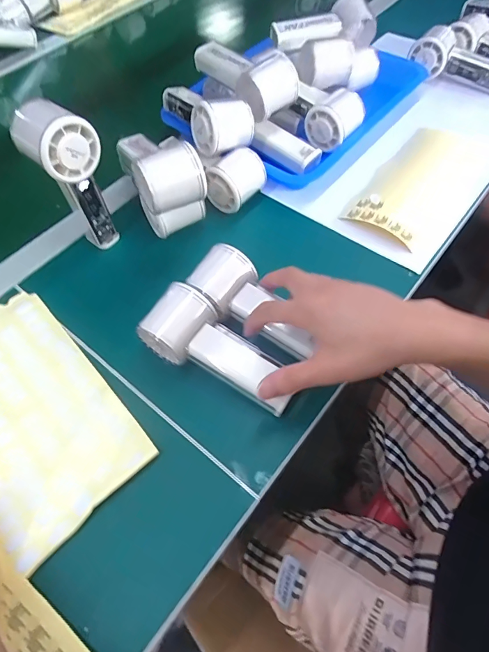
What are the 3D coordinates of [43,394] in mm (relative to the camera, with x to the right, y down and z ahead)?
(-187, 64, 363)

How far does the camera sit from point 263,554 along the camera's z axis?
0.493 metres

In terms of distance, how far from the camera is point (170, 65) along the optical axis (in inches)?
50.20

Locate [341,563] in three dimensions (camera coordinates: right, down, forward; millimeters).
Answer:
(113, 276, 453)

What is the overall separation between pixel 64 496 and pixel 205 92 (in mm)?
544

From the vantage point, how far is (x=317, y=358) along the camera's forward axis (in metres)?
0.289

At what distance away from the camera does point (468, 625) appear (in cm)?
33.9

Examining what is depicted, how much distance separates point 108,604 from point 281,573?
0.855ft

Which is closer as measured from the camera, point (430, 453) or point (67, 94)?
point (430, 453)

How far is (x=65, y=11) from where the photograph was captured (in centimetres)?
82.3

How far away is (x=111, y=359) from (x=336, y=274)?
0.280 meters

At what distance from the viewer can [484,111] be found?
0.591 m

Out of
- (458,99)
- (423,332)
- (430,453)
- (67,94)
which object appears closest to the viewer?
(423,332)

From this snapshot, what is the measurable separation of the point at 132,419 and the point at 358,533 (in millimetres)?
333

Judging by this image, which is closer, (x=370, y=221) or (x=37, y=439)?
(x=37, y=439)

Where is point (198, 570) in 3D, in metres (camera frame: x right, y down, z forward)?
(-0.035, 0.190, 0.303)

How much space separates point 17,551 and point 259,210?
0.416m

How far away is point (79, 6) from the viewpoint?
0.831 metres

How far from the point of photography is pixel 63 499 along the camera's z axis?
31.0 centimetres

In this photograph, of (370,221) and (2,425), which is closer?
(2,425)

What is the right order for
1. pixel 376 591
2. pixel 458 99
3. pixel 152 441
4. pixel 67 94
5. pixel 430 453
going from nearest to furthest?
pixel 152 441 → pixel 376 591 → pixel 430 453 → pixel 458 99 → pixel 67 94

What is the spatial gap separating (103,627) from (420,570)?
33.1 cm

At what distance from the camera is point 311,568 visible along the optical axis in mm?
460
